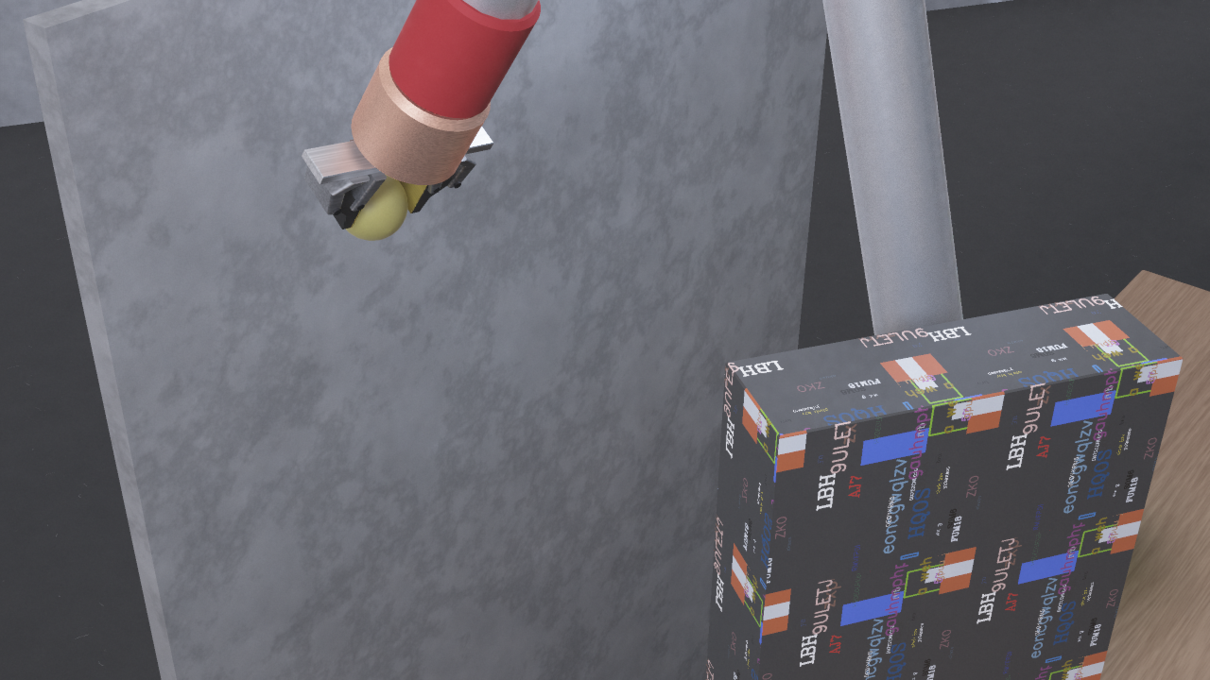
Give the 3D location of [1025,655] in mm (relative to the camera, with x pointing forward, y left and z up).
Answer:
(759, -210, -158)

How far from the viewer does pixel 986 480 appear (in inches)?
26.82

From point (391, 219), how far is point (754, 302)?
30.53 inches

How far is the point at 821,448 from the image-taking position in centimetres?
63.8

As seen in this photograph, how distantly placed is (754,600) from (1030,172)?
9.213ft

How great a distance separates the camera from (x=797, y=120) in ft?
4.895

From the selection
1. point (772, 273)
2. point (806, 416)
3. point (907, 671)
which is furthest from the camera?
point (772, 273)

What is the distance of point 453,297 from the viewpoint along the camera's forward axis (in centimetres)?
115.2

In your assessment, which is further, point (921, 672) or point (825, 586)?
point (921, 672)

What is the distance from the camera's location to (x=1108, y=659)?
0.950 metres

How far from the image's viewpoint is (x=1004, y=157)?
11.086 feet

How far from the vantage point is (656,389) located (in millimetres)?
1455

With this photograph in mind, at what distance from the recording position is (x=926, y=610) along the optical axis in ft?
2.348

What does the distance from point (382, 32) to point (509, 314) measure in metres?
0.297

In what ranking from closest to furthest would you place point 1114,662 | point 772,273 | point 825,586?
point 825,586, point 1114,662, point 772,273

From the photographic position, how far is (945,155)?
3385mm

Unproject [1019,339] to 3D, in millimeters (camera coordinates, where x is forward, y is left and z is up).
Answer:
(691, -189, 0)

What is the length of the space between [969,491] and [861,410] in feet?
0.253

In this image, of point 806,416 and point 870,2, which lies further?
point 870,2

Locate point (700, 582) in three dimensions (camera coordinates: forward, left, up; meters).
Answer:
(1.689, -0.107, -0.270)

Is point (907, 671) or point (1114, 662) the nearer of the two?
point (907, 671)

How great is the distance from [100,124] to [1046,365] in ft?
1.715

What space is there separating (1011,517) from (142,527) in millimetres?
565
